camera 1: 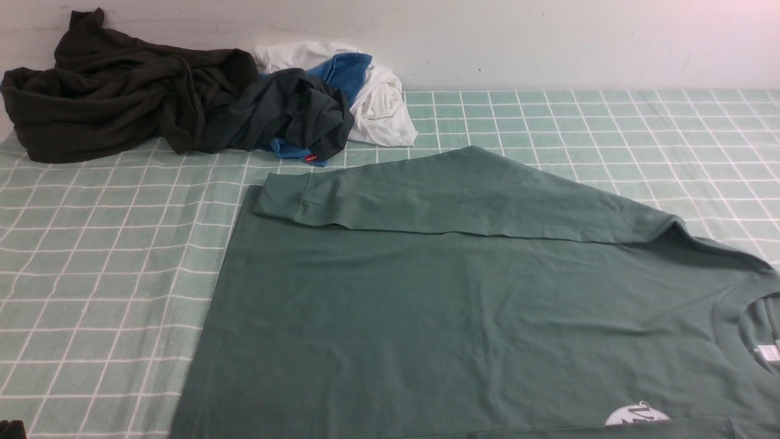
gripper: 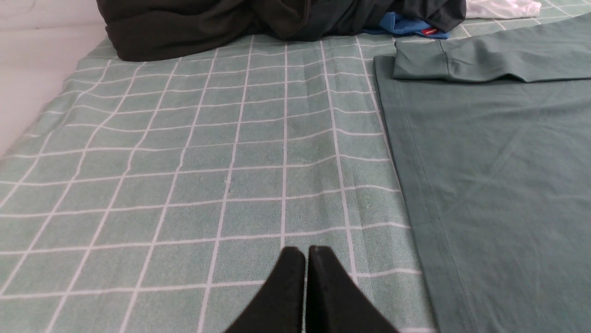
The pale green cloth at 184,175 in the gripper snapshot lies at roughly three hundred sixty-five millimetres from the camera.
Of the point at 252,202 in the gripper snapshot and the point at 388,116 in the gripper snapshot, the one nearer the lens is the point at 252,202 in the gripper snapshot.
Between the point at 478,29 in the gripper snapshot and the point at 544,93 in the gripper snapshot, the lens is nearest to the point at 544,93 in the gripper snapshot.
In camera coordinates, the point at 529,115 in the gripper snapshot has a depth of three hundred eighty-eight millimetres.
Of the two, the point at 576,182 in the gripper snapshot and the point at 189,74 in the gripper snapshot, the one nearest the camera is the point at 576,182 in the gripper snapshot.
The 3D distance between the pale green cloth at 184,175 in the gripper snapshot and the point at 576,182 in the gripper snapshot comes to three hundred thirteen millimetres.
